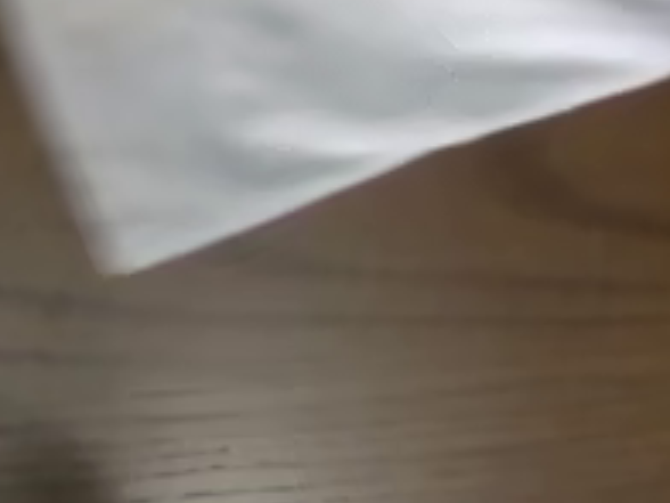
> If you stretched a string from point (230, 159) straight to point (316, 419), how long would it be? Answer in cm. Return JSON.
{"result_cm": 8.1}
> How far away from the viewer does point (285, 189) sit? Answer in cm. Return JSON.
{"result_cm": 30.0}
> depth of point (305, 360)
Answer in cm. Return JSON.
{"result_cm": 31.4}
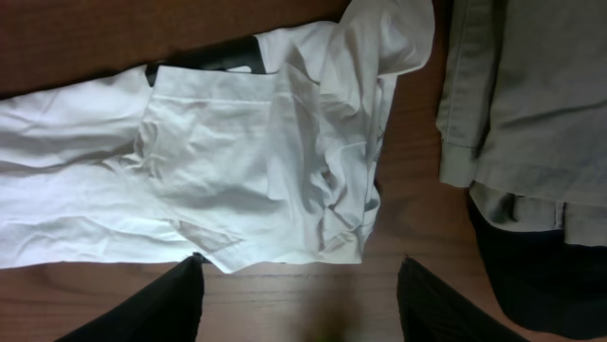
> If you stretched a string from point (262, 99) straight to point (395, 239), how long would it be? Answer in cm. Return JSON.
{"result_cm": 16.3}
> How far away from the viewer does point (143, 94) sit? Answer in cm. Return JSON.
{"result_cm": 23.2}
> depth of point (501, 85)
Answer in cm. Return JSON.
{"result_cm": 18.1}
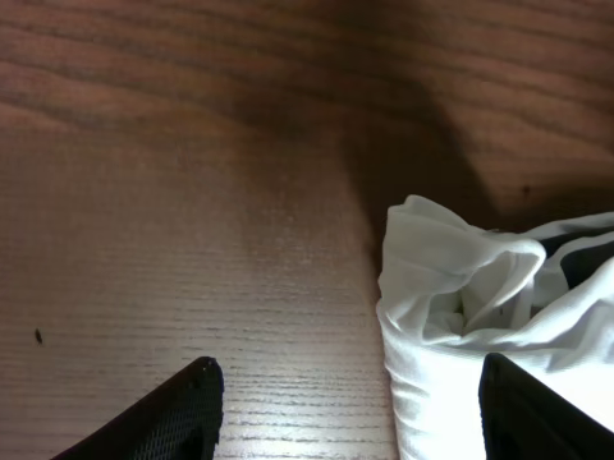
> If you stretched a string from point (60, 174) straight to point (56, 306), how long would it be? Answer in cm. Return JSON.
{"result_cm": 5.8}
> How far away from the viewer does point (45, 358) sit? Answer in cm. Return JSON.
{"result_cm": 19.1}
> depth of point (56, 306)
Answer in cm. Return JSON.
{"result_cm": 19.0}
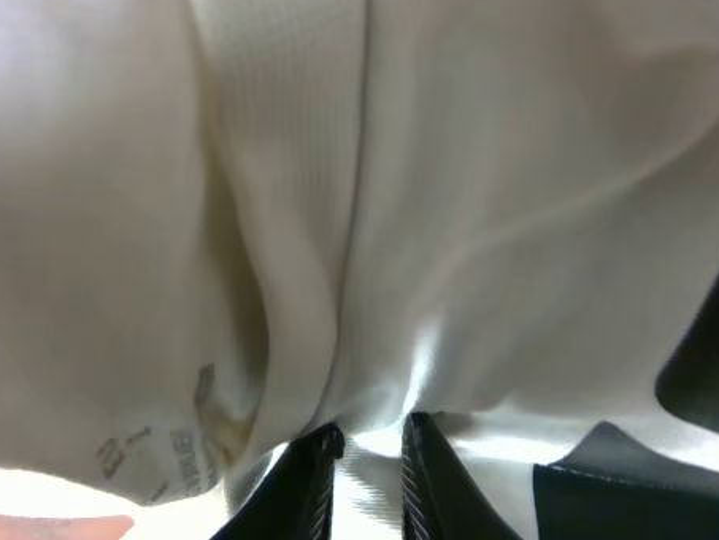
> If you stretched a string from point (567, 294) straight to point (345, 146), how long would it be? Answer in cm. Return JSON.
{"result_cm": 4.1}
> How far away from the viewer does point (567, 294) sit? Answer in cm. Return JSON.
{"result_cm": 8.0}
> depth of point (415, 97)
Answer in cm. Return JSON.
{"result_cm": 7.3}
